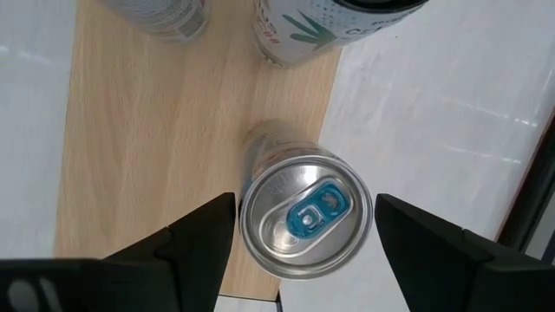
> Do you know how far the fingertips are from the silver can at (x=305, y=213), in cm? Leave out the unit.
0.4
